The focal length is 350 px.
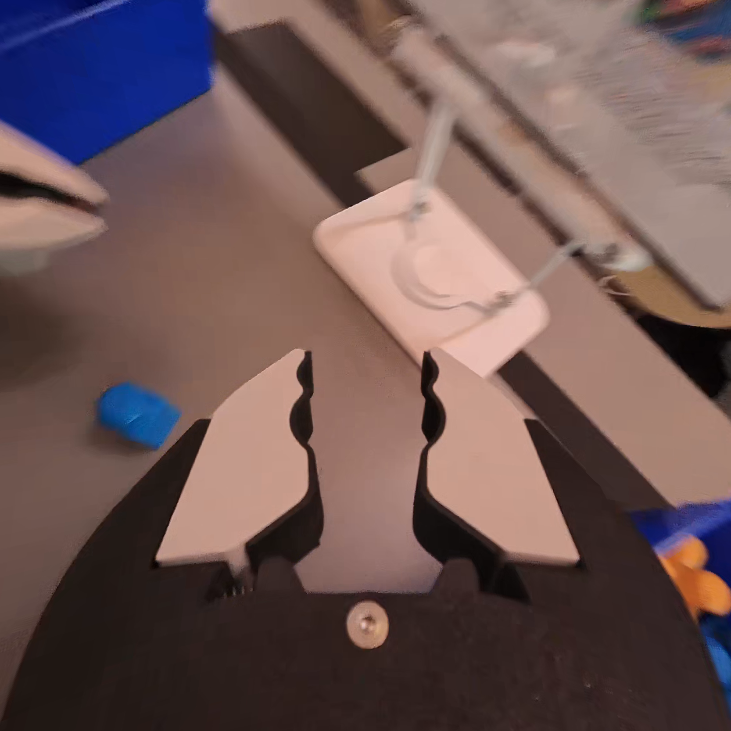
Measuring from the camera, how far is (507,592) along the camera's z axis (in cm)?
6.2

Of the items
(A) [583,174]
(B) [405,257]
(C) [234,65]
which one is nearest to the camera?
(A) [583,174]

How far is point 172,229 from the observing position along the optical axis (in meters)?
0.337

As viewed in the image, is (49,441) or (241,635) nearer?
(241,635)

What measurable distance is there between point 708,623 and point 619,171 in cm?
32.7

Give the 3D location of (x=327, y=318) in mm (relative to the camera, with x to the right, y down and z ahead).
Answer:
(-36, -44, 335)

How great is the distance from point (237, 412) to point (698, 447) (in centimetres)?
47.7

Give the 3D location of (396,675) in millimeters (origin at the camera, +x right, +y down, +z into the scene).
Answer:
(4, 39, 43)

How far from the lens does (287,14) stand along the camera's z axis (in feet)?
1.620

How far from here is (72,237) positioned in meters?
0.173

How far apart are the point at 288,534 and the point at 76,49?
400 mm

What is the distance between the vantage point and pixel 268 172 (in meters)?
0.386

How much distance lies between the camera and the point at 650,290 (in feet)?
0.669

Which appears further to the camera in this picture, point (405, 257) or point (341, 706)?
point (405, 257)

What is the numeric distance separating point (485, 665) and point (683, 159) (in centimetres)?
23.6

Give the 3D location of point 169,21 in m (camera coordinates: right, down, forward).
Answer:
(-0.174, -0.304, 0.324)

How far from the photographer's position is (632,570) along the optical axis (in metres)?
0.058

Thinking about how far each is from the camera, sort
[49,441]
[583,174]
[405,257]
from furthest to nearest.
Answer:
[405,257]
[49,441]
[583,174]

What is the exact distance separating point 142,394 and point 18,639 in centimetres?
16.3

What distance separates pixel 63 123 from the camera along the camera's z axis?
30.4 cm

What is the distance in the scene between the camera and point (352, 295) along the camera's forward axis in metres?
0.350

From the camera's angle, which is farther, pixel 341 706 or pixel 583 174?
pixel 583 174

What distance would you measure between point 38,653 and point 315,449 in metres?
0.241
